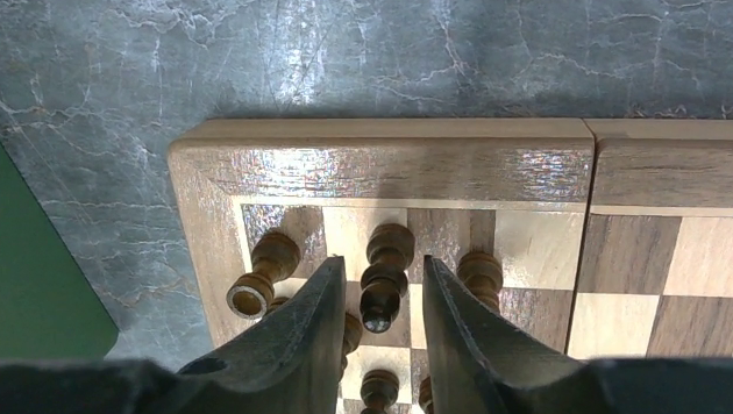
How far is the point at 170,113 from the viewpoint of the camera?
0.197 meters

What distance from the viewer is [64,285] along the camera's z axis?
0.231 m

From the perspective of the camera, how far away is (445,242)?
0.173 metres

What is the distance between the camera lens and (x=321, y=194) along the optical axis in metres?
0.173

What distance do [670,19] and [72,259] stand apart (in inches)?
10.28

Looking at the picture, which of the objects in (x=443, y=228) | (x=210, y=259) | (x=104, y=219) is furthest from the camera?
(x=104, y=219)

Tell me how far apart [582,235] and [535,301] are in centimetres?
3.1

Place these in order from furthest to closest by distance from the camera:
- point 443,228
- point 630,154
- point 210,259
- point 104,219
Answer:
point 104,219 → point 210,259 → point 443,228 → point 630,154

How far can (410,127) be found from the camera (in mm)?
168

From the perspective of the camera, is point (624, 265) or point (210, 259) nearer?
point (624, 265)

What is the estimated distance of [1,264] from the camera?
20.6cm

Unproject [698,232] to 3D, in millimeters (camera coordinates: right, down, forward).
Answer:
(107, 8, 155)

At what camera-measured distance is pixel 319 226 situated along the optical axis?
0.586 ft

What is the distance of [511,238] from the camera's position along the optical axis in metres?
0.168

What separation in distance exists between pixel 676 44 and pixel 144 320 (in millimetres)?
252

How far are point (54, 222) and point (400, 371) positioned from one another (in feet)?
0.551

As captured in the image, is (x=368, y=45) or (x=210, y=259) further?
(x=210, y=259)

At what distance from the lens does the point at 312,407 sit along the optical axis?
0.080 meters

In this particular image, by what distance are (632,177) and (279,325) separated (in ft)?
0.388

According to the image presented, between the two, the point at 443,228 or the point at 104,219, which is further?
the point at 104,219

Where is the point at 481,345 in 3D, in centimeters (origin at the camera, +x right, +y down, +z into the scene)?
(1.9, 2.3, 8.1)

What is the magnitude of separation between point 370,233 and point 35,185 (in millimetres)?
154

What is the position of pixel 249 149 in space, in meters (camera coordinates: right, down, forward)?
(-0.039, -0.019, 0.170)
